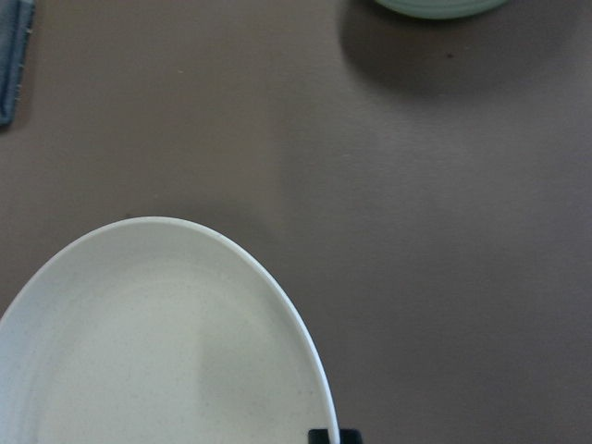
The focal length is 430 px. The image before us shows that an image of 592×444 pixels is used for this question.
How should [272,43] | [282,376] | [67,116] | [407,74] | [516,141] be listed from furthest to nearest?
[67,116], [272,43], [407,74], [516,141], [282,376]

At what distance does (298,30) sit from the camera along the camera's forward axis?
0.270 metres

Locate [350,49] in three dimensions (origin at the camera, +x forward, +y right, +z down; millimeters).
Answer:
(256, 32, -103)

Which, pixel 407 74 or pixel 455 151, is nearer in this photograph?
pixel 455 151

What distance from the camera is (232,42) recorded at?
0.281 metres

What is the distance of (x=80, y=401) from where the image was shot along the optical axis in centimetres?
22.1

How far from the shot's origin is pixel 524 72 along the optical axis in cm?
22.4

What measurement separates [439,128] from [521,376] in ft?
0.414

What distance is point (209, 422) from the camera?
19.9 centimetres

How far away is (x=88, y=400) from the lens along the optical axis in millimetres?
220

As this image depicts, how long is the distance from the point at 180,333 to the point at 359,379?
0.292 ft

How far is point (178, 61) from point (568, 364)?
0.280 meters

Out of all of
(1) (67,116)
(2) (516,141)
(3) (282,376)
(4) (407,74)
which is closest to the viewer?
(3) (282,376)

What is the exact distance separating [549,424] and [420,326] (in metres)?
0.063

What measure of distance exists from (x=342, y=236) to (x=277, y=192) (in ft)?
0.149

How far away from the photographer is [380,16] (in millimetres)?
258

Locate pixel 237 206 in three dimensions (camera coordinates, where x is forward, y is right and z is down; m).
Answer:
(0.245, -0.034, -0.008)

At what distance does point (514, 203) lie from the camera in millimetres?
206

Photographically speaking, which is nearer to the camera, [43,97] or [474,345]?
[474,345]

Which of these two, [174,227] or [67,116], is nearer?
[174,227]

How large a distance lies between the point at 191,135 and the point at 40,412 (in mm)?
174

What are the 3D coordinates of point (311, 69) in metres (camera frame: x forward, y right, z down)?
(0.259, 0.009, -0.091)

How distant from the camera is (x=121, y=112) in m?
0.288
